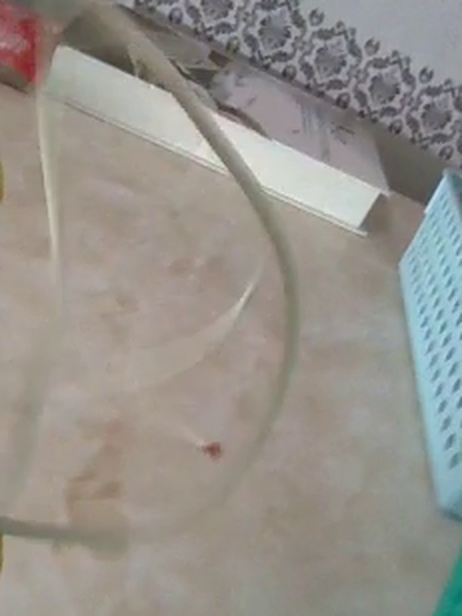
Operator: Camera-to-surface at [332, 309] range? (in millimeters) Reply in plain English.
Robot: 511 millimetres.
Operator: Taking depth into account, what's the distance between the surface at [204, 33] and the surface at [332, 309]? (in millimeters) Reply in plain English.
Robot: approx 375 millimetres
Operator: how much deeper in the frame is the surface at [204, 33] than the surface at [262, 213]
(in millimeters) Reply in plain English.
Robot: I'd say 191 millimetres.
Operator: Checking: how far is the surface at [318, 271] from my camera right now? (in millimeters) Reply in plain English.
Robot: 546 millimetres or so.
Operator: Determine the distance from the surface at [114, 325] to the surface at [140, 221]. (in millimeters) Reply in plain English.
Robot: That's roughly 117 millimetres.
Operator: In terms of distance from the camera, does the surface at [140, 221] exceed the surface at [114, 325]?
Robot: Yes
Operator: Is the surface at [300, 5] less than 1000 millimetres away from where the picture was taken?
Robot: Yes
